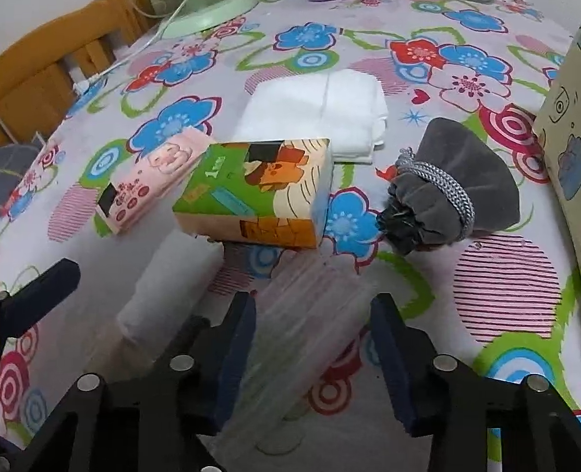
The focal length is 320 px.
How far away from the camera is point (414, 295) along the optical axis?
0.130 metres

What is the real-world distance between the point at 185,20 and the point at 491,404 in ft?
1.720

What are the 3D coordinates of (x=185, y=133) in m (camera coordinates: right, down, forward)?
(-0.077, -0.073, 0.217)

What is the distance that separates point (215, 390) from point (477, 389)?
0.065m

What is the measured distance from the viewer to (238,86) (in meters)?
0.254

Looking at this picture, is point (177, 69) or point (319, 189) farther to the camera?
point (177, 69)

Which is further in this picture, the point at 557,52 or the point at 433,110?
the point at 557,52

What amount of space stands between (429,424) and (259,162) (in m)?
0.131

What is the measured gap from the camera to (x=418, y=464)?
0.091m

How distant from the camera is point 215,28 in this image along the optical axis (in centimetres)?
37.8

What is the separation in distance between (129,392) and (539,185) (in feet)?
0.697

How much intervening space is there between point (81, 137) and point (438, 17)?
16.95 inches

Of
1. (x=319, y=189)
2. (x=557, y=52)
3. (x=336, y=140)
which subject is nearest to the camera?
(x=319, y=189)

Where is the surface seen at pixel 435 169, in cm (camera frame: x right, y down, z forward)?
(5.7, -2.6, 11.6)

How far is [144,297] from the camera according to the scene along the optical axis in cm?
13.2

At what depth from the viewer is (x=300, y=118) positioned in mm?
177

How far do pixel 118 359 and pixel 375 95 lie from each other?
0.654ft

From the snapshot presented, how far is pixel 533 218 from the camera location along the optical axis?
13.4cm

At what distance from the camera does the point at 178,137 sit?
21.5 centimetres

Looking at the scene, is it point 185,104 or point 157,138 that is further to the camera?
point 185,104

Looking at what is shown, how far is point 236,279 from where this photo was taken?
152 millimetres

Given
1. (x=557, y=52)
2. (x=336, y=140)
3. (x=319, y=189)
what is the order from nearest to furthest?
(x=319, y=189) → (x=336, y=140) → (x=557, y=52)

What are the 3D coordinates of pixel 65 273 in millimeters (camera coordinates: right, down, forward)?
(-117, 20, 137)
